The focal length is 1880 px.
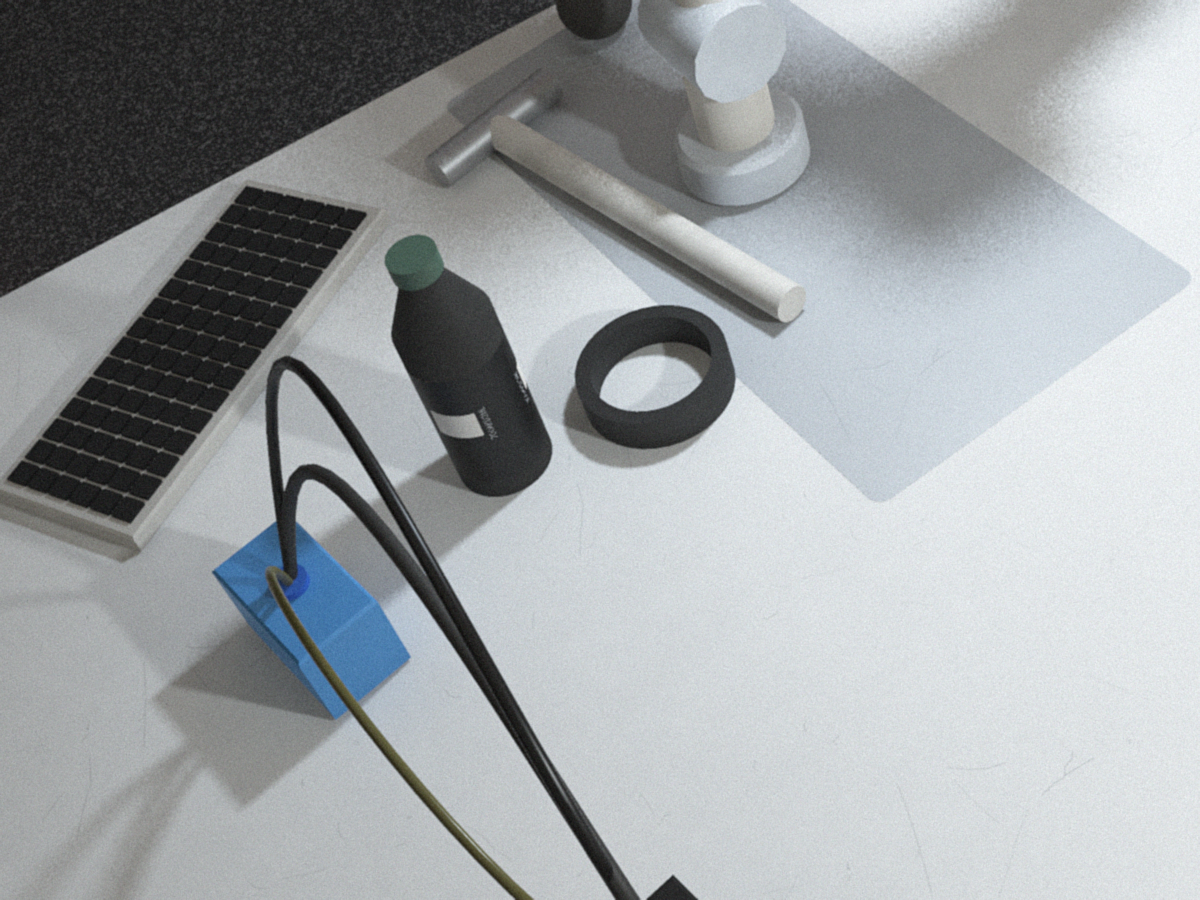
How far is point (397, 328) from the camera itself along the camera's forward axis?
105.2 centimetres

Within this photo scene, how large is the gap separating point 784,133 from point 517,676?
412mm

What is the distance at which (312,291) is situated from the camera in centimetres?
127.9

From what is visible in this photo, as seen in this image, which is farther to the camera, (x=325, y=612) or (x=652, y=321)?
(x=652, y=321)

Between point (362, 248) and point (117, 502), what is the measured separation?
0.817ft

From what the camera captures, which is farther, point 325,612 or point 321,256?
point 321,256

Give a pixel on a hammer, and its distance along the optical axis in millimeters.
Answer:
[606, 194], 1250 millimeters

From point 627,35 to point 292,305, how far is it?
33.2 centimetres

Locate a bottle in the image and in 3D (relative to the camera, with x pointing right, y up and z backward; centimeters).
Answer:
[465,372], at (-7.6, 4.4, -105.5)

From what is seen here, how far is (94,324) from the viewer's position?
1338 millimetres

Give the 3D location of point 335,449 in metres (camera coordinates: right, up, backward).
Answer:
(-0.169, 0.000, -1.199)

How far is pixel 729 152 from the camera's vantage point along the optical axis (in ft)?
4.030

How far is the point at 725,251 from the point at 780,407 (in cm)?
11.9

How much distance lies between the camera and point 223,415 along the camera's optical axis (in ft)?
4.018

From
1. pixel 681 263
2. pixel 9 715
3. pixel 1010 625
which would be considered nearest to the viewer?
pixel 1010 625

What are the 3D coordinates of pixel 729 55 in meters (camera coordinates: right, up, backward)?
(0.080, 0.243, -1.155)

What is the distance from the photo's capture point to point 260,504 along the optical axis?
1186mm

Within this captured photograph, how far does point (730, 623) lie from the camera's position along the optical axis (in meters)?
1.038

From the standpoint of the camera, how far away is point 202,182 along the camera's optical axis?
2.858m
